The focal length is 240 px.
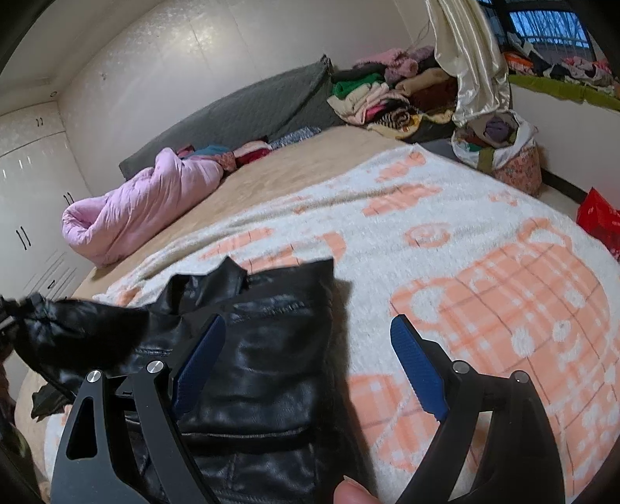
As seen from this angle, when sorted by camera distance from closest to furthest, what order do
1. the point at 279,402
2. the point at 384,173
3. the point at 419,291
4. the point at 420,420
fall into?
the point at 420,420
the point at 279,402
the point at 419,291
the point at 384,173

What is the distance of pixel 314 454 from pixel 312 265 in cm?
18.9

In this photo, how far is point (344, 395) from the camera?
0.543 ft

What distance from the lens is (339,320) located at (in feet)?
0.77

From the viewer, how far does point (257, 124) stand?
1.69 m

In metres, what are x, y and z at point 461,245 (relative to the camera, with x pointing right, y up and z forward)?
(0.183, 0.008, 0.248)

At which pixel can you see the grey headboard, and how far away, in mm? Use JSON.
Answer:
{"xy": [239, 114], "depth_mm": 1663}

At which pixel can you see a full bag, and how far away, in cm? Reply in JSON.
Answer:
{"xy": [502, 153], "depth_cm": 83.8}

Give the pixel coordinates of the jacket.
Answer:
[55,322]

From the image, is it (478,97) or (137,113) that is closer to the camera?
(478,97)

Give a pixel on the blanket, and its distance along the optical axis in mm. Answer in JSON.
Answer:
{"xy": [466, 232], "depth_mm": 261}

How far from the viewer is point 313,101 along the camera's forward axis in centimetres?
162.6

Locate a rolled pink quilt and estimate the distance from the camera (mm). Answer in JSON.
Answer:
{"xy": [146, 205], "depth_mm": 858}

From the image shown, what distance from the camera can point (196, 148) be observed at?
1730 mm

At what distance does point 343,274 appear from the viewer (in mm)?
292

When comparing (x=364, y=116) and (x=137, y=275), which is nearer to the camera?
(x=137, y=275)

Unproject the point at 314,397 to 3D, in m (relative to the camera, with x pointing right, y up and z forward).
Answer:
(0.004, -0.103, 0.148)

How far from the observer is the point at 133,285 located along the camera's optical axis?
1.598 ft

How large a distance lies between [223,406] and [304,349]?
92 mm

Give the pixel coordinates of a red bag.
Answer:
(599, 224)

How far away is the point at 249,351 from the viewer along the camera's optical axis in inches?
8.11

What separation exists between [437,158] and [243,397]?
23.17 inches

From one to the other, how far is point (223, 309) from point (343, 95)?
1.60 m
